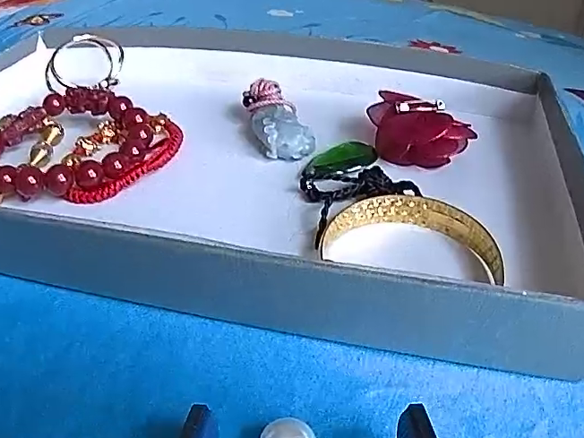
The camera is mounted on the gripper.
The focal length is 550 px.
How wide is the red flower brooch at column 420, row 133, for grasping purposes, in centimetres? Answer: about 3.9 centimetres
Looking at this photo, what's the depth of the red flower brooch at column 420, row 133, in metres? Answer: about 0.208 metres
